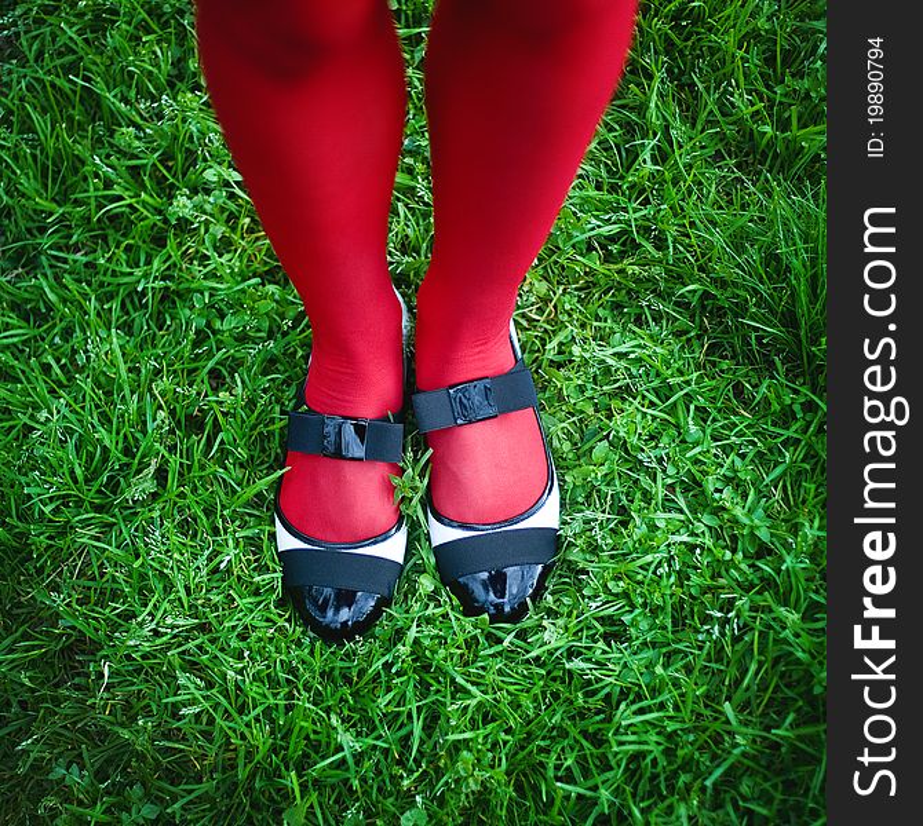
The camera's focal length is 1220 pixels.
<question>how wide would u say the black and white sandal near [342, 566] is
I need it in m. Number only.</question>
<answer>0.085</answer>
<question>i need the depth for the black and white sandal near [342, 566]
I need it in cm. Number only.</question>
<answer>79.6</answer>
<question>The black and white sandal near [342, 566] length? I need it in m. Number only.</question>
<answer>0.230</answer>
